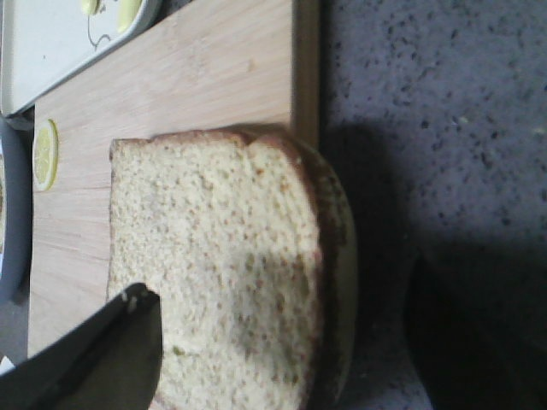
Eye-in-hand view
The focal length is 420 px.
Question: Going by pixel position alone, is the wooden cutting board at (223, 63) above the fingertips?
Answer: Yes.

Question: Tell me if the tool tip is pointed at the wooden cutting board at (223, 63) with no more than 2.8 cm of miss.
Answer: no

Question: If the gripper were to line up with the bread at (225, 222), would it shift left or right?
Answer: Left!

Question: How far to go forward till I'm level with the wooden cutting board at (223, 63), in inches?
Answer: 3.8 in more.

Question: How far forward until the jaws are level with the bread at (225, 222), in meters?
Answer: It's 0.038 m.

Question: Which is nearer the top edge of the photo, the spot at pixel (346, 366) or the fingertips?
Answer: The fingertips are nearer the top of the photo than the spot at pixel (346, 366).

